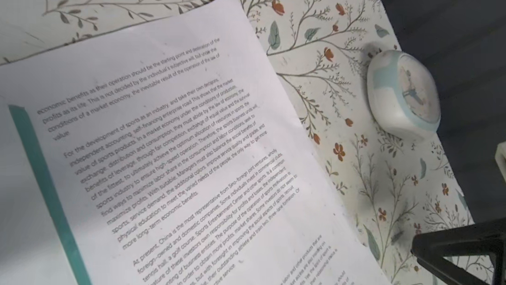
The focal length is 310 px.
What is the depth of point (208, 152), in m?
0.233
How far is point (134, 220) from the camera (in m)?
0.192
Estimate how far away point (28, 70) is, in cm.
18.1
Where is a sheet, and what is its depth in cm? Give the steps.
Location: (223, 253)
Endpoints: (91, 275), (312, 157)
Span in pixels = sqrt((312 - 91)^2 + (275 - 157)^2) = 251 px
Actual span: about 19.5 cm
Depth = focal length * actual span / span in pixels = 310 * 19.5 / 251 = 24.1 cm
